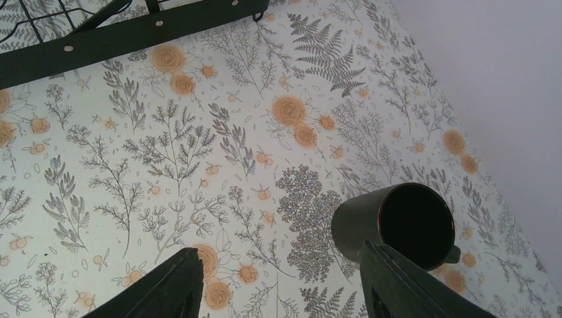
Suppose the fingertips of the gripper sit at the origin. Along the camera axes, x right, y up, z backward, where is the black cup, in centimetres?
(13.4, -3.0, -23.4)
